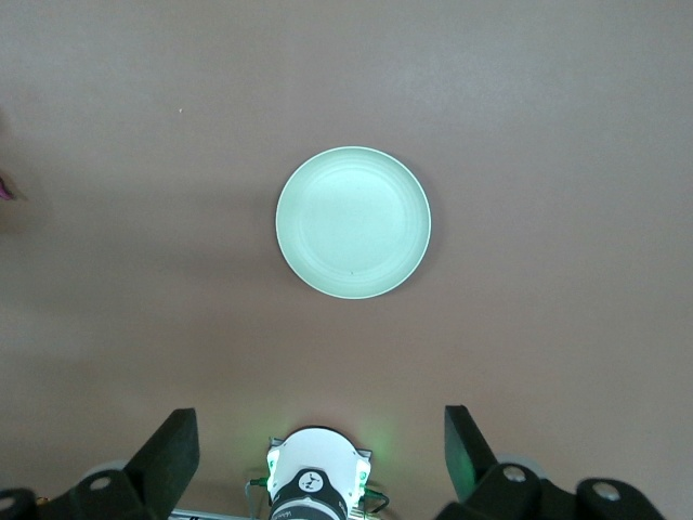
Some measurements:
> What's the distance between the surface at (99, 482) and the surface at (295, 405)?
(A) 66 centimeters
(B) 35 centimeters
(A)
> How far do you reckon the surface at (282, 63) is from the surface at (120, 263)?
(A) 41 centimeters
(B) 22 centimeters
(A)
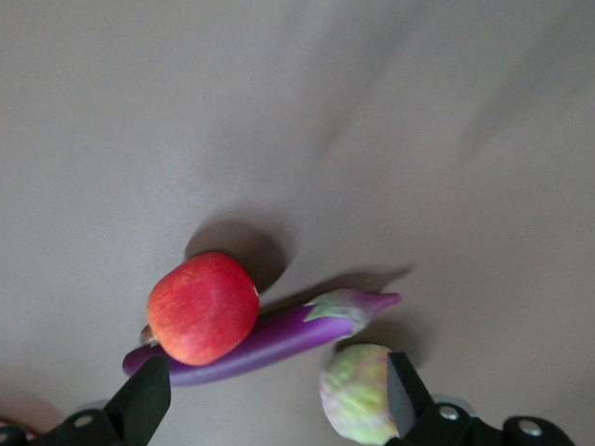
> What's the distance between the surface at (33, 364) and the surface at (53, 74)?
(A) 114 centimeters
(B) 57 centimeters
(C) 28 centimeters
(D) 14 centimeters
(C)
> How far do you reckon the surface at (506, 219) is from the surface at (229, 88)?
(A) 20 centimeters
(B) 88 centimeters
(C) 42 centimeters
(A)
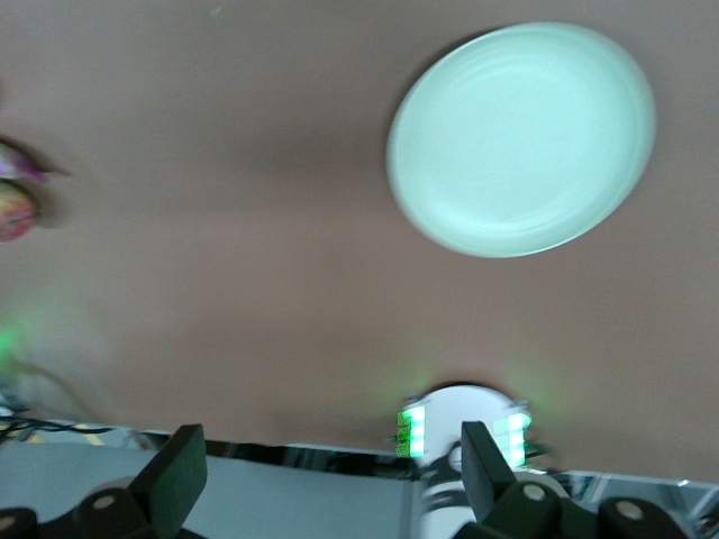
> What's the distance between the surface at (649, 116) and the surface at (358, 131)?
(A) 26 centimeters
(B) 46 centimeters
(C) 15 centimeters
(A)
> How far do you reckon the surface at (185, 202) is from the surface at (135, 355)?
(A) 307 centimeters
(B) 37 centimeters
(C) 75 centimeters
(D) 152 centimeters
(B)
